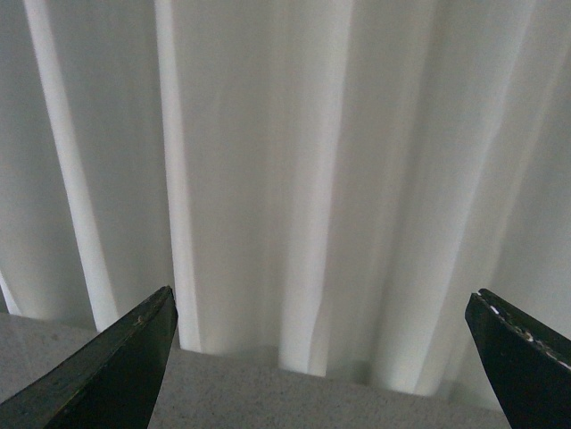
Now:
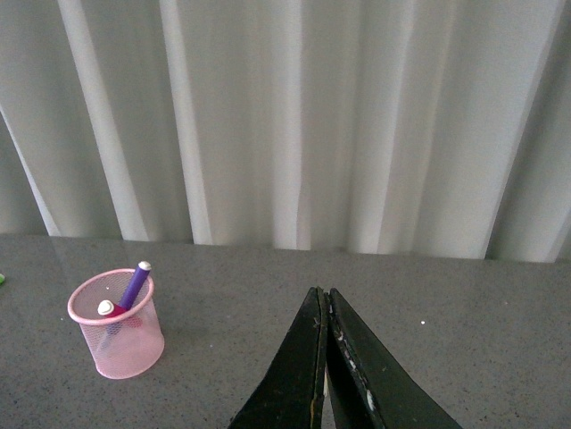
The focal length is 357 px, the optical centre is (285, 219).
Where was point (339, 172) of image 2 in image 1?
[371, 282]
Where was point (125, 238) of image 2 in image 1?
[98, 328]
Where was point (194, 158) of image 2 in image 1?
[186, 254]
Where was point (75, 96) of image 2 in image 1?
[55, 159]
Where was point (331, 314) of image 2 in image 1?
on the gripper
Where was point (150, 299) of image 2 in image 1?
out of view
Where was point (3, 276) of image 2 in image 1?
out of view
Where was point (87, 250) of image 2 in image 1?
[46, 344]
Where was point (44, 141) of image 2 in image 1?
[11, 208]
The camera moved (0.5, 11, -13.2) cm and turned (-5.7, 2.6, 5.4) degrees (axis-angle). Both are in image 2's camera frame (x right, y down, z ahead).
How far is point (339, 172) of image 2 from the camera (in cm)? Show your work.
In image 1: (371, 282)
Lens distortion: small
With the camera's turn undone = (371, 282) rotated by (5.7, -2.6, -5.4) degrees = (357, 238)
Parallax in y = 238 - 172 = 66 px
Pixels from centre = 238 - 219 = 19 px
Depth = (focal length * move down - pixels from centre * move ahead) / parallax = (357 * 11 - 19 * (-13.2)) / 66 = (3927 - (-250.8)) / 66 = 4177.8 / 66 = 63.3 cm
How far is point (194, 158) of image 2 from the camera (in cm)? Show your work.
In image 1: (186, 254)
Lens distortion: small
With the camera's turn undone = (186, 254) rotated by (5.7, -2.6, -5.4) degrees = (171, 229)
Parallax in y = 229 - 158 = 71 px
Pixels from centre = 229 - 219 = 10 px
Depth = (focal length * move down - pixels from centre * move ahead) / parallax = (357 * 11 - 10 * (-13.2)) / 71 = (3927 - (-132)) / 71 = 4059 / 71 = 57.2 cm
